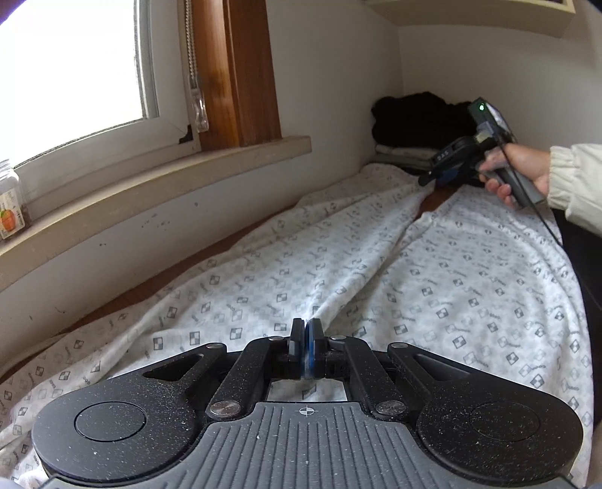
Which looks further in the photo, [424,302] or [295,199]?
[295,199]

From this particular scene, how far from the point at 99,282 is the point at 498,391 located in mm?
331

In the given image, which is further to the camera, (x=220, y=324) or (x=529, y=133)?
(x=529, y=133)

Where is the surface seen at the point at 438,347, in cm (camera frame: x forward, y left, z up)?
(16.9, -8.8, -6.1)

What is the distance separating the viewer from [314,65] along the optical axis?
0.424 metres

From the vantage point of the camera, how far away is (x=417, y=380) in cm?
6.8

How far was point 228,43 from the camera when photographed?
0.919 feet

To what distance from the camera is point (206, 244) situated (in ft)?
1.137

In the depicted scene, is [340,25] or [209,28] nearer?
[209,28]

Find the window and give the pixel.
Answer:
[72,64]

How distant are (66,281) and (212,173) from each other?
0.660ft

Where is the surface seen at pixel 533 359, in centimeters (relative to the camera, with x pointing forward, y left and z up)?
(13.6, -15.4, -7.1)

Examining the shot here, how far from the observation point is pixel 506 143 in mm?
302

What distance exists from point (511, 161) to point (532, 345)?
273 millimetres

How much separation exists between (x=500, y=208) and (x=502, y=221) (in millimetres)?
53

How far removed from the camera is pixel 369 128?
0.610 m

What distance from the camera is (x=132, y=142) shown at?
31.3 cm

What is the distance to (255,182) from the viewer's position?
38.8 cm
